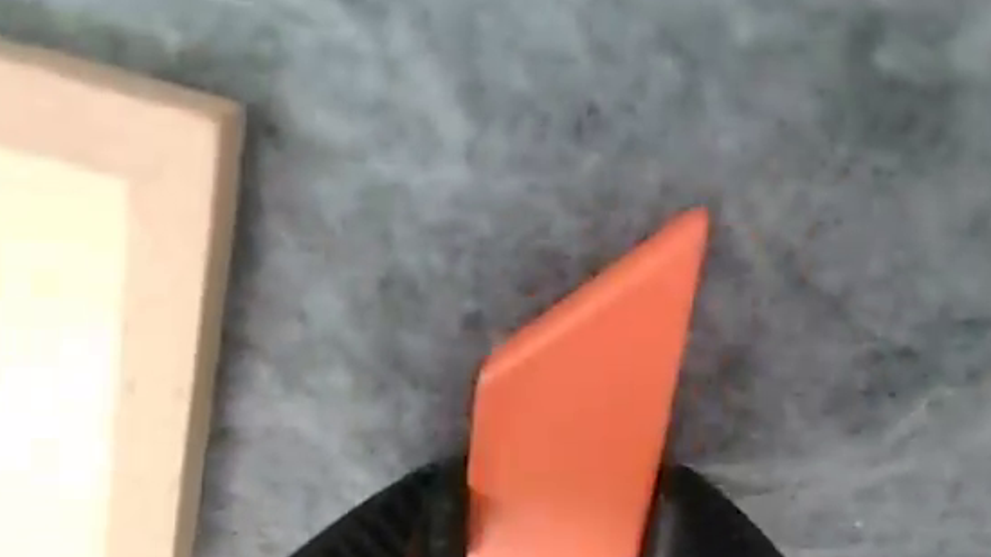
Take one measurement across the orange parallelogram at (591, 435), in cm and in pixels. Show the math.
Actual span: about 2.8 cm
Opposite edges: (472, 411), (664, 451)
Span in the image = sqrt((664 - 472)^2 + (451 - 411)^2) = 196 px
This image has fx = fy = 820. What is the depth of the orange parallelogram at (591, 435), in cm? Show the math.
Distance = focal length * actual span / span in the image = 820 * 2.8 / 196 = 11.7 cm
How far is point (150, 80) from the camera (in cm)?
10.6
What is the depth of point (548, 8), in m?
0.10
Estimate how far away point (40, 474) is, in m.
0.13
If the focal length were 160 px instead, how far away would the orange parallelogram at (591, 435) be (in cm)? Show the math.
Distance = focal length * actual span / span in the image = 160 * 2.8 / 196 = 2.3 cm
